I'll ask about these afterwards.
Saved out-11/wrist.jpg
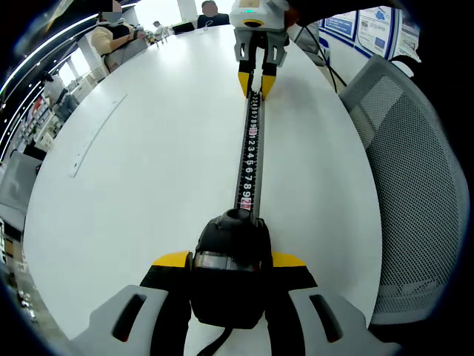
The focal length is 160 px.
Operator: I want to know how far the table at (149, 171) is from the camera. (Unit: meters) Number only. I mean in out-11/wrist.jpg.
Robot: 0.209
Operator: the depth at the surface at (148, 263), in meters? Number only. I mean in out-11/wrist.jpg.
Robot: 0.149
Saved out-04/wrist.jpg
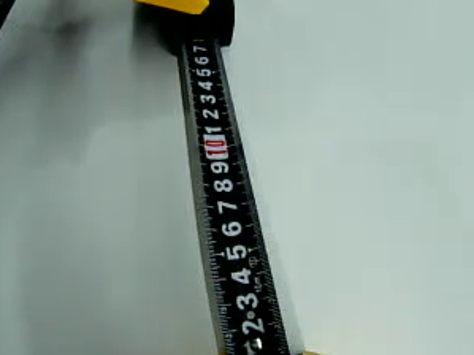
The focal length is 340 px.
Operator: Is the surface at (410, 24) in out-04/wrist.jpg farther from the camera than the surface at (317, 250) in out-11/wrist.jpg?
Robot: yep
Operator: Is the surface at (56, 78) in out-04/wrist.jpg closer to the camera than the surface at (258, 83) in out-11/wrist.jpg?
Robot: yep
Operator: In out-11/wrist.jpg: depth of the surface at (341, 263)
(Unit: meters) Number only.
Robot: 0.132
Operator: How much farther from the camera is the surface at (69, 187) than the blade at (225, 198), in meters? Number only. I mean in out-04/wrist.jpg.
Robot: 0.032
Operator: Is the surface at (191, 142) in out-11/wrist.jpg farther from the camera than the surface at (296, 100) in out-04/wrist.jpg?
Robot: yep
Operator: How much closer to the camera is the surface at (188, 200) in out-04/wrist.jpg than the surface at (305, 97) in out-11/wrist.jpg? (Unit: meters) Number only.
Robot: 0.104
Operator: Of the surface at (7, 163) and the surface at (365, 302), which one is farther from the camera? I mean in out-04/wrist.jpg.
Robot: surface at (7, 163)
